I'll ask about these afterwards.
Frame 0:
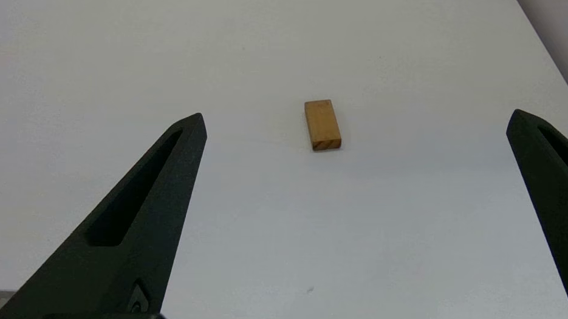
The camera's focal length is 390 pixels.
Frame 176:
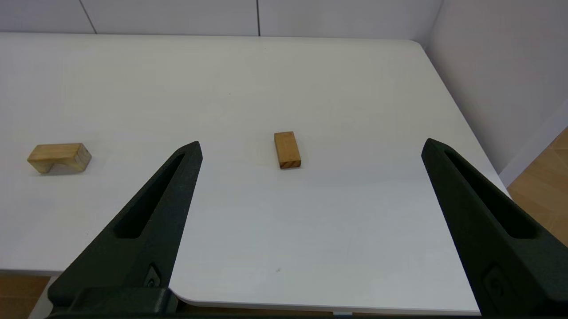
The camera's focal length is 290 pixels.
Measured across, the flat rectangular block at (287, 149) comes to 3.1 cm.
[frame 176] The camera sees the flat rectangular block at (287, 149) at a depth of 39.9 cm.
